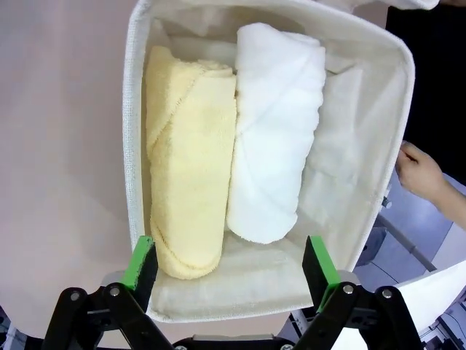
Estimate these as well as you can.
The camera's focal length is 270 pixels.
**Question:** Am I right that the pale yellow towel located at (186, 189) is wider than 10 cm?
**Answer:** No

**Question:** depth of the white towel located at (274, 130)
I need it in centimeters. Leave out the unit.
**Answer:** 21.3

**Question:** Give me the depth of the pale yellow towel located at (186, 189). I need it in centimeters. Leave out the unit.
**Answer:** 22.3

